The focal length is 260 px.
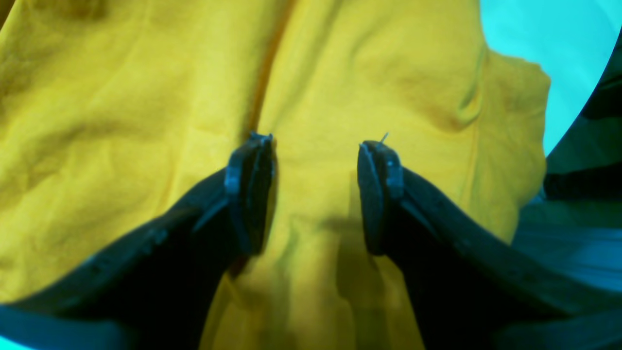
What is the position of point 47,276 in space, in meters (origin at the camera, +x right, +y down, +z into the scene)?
(-0.105, 0.039, 0.101)

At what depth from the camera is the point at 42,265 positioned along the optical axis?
0.332 ft

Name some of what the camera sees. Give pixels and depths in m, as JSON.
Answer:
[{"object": "t-shirt", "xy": [146, 121], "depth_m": 0.117}]

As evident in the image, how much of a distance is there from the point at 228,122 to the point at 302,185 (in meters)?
0.04

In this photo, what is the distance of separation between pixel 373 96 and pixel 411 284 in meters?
0.09

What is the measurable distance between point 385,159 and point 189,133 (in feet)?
0.28

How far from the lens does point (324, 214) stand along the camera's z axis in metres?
0.12

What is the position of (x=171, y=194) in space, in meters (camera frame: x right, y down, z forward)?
(-0.063, 0.007, 0.114)

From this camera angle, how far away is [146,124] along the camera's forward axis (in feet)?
0.38

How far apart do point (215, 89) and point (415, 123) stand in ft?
0.32

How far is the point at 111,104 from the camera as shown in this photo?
113 mm

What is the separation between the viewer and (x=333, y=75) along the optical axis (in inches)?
5.15

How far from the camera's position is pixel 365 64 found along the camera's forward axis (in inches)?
5.30

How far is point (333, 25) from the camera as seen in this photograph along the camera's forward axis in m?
0.13

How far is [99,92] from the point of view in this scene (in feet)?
0.37

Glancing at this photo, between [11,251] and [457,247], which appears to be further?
[11,251]

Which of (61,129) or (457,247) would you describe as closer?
(457,247)
